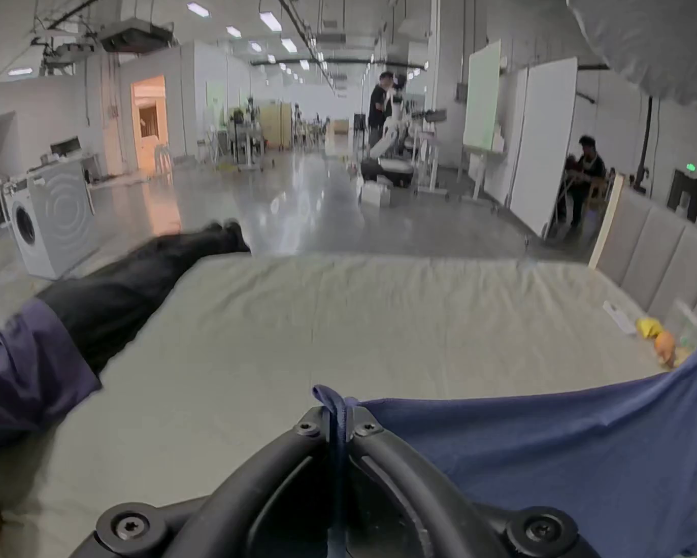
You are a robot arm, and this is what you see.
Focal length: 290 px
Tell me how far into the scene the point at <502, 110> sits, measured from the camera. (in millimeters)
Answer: 3066mm
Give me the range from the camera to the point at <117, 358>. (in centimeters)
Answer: 45.5cm
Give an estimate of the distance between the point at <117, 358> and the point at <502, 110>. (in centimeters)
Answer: 434.7cm
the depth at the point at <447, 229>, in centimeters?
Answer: 254.1cm
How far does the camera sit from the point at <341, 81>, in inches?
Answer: 229.5in
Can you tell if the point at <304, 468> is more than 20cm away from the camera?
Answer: no
